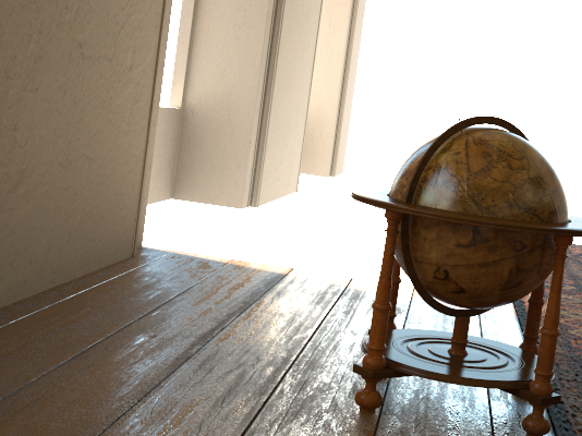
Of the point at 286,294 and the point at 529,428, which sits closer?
the point at 529,428

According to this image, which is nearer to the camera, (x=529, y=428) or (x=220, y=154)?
(x=529, y=428)

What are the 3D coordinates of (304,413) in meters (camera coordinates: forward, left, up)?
(4.42, -0.07, -0.88)

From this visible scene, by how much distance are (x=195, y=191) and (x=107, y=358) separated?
7.39 meters

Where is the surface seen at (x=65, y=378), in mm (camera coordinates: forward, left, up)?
(4533, 1007, -721)

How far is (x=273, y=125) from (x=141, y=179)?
5206 millimetres

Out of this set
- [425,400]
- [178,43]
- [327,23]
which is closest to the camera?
[425,400]

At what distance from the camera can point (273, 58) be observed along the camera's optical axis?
1235 centimetres

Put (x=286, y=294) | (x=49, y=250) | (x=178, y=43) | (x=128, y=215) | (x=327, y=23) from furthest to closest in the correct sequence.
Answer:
(x=327, y=23) → (x=178, y=43) → (x=128, y=215) → (x=286, y=294) → (x=49, y=250)

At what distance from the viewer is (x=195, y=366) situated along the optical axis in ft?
16.3

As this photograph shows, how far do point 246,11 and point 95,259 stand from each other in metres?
5.68

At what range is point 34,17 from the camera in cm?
552

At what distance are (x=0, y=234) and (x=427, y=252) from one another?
249 cm

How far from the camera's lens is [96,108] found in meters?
6.64

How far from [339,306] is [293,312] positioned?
487 mm

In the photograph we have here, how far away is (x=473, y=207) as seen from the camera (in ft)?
14.2

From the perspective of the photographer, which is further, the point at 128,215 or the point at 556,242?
the point at 128,215

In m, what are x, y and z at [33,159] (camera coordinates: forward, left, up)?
(5.81, 1.49, 0.35)

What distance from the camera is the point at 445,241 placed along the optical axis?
440 cm

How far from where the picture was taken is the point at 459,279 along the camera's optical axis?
14.6ft

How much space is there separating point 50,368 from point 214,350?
954mm

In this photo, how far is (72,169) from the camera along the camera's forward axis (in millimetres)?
6407

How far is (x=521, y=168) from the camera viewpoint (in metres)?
4.41
